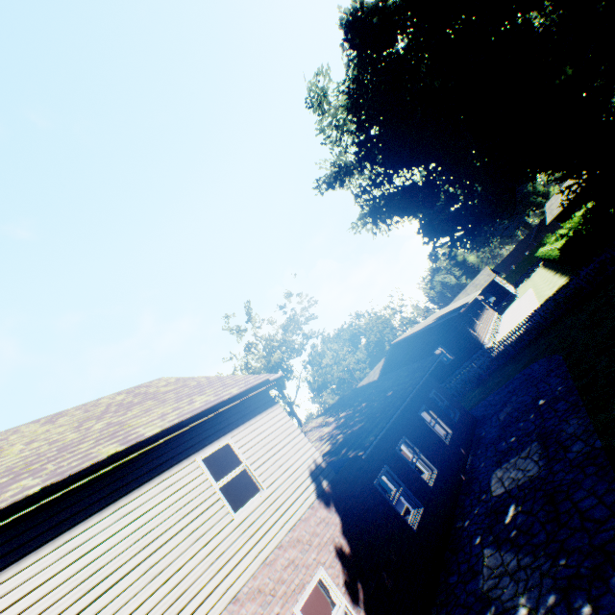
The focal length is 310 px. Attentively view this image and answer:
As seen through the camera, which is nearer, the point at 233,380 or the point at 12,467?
the point at 12,467

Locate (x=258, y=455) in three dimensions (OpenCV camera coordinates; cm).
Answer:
(-129, 384, 800)

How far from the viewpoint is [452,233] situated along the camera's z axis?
29.3 metres

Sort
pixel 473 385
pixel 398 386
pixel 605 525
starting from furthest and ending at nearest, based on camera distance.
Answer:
pixel 473 385 > pixel 398 386 > pixel 605 525

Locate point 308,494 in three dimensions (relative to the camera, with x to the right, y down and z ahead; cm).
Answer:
(4, 480, 790)

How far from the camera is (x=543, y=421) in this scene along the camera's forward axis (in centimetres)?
1025

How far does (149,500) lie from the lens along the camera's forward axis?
6.07 meters

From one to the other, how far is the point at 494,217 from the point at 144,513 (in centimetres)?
3297

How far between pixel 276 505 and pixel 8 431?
356 inches

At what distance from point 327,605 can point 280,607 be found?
5086 mm

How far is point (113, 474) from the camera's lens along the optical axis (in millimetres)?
6094

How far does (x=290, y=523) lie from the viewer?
713 centimetres

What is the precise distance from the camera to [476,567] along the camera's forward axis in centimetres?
725

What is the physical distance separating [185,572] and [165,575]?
0.34 metres

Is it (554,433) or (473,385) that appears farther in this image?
(473,385)

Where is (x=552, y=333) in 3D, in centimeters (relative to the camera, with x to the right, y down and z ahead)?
(1393, 151, 1752)

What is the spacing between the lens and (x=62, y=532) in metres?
5.12

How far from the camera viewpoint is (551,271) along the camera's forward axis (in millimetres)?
40469

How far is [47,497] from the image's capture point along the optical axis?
5098mm

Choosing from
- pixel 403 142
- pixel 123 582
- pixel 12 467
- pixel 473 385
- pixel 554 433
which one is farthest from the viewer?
pixel 403 142

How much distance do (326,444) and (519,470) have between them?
229 inches

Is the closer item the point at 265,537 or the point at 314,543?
the point at 265,537

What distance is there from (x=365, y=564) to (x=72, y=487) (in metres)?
6.53
